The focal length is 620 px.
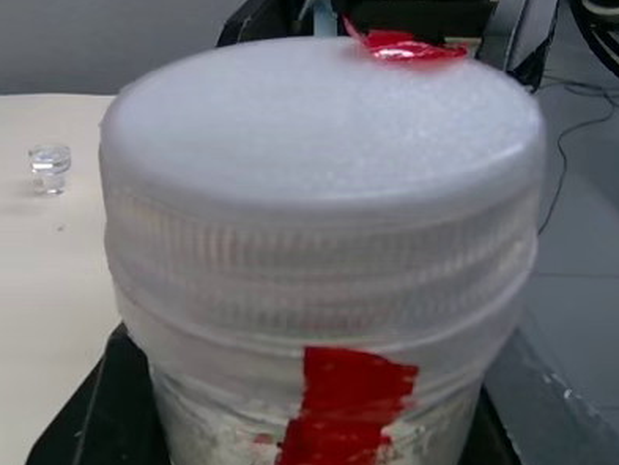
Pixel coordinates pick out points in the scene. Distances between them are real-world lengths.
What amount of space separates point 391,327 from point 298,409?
11mm

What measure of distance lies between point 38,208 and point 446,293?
1.298 feet

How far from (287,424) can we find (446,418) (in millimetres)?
16

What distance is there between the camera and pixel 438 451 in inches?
2.48

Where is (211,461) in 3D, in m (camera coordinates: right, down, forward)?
(-0.010, 0.023, 0.062)

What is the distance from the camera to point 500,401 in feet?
0.207

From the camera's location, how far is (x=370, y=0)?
22.0cm

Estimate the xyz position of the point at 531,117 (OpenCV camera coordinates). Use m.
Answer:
(0.021, -0.011, 0.062)

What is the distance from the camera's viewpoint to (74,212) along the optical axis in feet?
1.316

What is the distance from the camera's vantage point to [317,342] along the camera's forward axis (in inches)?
2.11

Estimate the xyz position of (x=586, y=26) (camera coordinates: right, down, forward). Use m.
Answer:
(0.145, -0.109, 0.347)

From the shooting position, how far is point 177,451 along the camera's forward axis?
0.064m

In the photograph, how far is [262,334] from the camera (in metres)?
0.053

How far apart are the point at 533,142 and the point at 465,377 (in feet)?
0.074

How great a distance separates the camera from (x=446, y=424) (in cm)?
6.2

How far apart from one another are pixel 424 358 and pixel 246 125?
0.027 metres

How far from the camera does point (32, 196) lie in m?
0.413
